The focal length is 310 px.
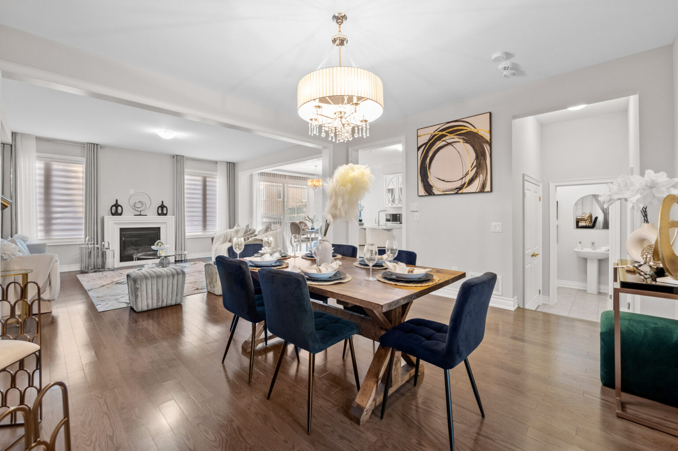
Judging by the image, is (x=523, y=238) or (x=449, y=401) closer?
(x=449, y=401)

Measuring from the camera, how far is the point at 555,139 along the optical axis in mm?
4793

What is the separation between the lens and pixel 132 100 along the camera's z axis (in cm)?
312

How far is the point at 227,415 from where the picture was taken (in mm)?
1747

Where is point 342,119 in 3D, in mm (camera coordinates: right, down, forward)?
(29, -929, 2682)

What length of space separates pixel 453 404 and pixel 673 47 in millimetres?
3521

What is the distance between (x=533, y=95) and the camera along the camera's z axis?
3465 millimetres

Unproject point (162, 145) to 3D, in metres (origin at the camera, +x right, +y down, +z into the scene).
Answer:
(-3.84, -1.74, 6.66)

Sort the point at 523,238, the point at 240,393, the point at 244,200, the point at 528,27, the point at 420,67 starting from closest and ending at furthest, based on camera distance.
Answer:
the point at 240,393 < the point at 528,27 < the point at 420,67 < the point at 523,238 < the point at 244,200

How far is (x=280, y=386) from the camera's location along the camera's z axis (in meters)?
2.07

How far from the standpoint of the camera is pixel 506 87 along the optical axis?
3617 millimetres

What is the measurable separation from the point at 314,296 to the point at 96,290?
3.79 m

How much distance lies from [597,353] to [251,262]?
2917mm

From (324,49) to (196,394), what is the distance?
2.93 meters

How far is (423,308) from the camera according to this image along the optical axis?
12.3 feet

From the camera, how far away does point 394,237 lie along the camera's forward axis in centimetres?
221

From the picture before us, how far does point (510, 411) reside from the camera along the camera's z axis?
1.78m

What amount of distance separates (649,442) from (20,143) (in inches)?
349

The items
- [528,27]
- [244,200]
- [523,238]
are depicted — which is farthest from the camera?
[244,200]

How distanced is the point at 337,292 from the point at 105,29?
2875 mm

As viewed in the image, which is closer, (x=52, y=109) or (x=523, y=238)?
(x=523, y=238)

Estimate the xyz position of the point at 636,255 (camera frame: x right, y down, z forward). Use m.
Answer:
(1.89, 0.19, 1.95)

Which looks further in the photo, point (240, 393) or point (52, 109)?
point (52, 109)
